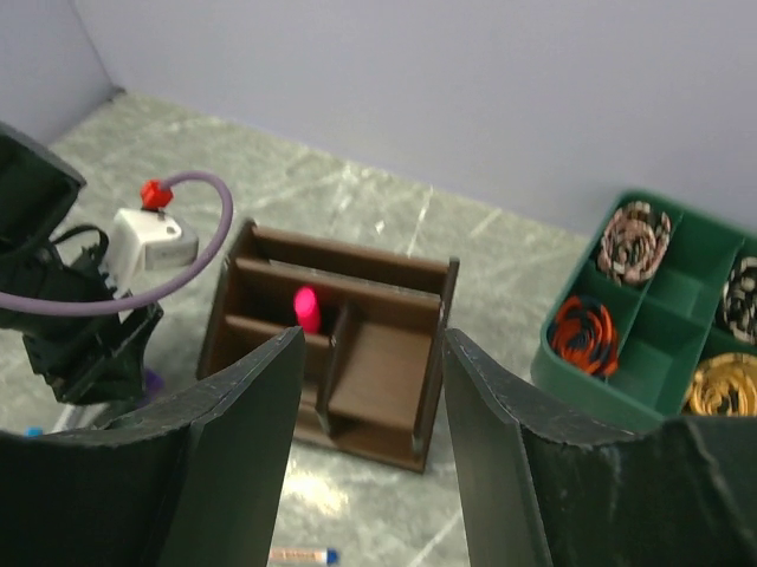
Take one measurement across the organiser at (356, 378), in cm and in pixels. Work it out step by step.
Real span ~ 17.9 cm
Opposite edges: (306, 442), (345, 244)
Apparent span = sqrt((345 - 306)**2 + (442 - 244)**2) = 202 px
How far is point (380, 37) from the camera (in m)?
0.491
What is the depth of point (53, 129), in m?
0.717
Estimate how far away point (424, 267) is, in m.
0.373
